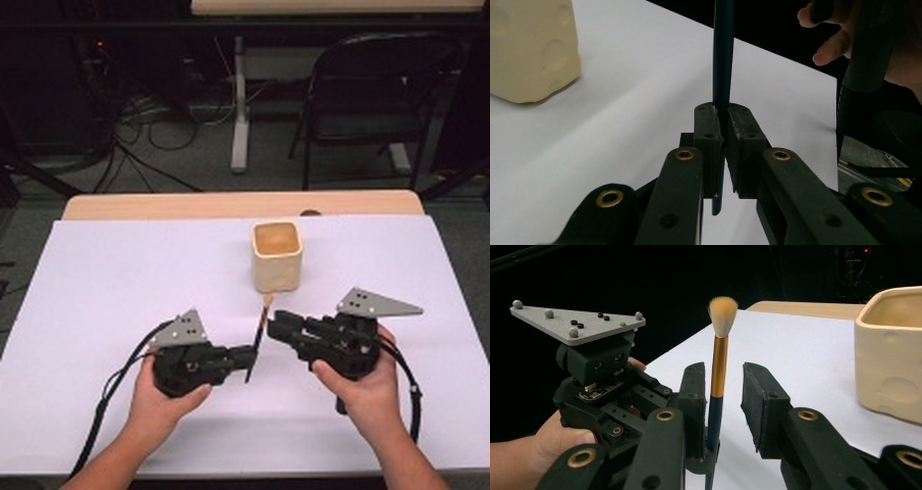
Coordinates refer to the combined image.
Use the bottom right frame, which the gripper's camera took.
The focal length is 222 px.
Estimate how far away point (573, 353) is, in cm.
15.8
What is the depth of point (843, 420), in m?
0.249
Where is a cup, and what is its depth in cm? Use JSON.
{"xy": [892, 352], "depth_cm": 18.8}
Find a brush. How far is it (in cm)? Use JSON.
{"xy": [719, 367], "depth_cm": 9.7}
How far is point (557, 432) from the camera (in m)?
0.172
